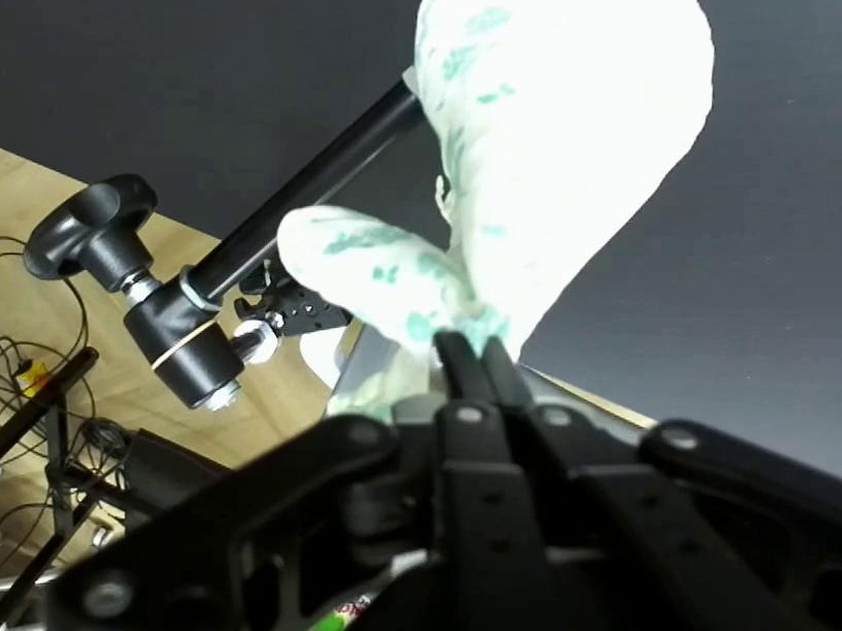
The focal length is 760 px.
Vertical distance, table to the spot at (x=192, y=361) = 237 mm.
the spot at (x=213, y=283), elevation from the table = 216 mm.
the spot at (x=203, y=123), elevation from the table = 0 mm.
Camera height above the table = 465 mm.
